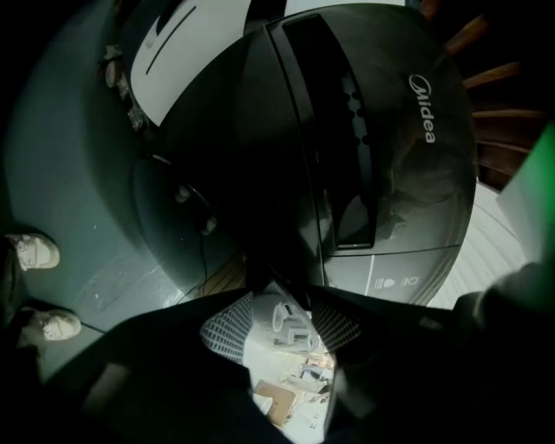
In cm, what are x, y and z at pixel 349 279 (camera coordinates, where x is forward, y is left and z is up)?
(10.9, -6.6, -5.3)

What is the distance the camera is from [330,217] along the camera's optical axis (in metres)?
0.094

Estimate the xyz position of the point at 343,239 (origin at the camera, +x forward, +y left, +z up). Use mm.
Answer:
(106, -56, -14)

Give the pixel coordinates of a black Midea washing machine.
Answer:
(364, 156)

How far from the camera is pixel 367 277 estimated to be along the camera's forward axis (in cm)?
9.7

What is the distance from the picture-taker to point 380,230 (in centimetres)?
7.8

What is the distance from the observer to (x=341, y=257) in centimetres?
10.7

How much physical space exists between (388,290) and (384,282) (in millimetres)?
14

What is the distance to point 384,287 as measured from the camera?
0.093 meters

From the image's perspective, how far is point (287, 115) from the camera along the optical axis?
0.212 feet

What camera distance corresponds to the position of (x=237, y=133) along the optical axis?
8.0 cm

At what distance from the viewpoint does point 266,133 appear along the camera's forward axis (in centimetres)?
7.3

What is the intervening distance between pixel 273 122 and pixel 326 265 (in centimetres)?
11.4

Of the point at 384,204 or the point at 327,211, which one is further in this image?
the point at 327,211

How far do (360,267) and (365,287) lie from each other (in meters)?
0.030

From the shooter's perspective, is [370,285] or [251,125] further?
[370,285]

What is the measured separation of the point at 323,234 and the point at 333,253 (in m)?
0.026
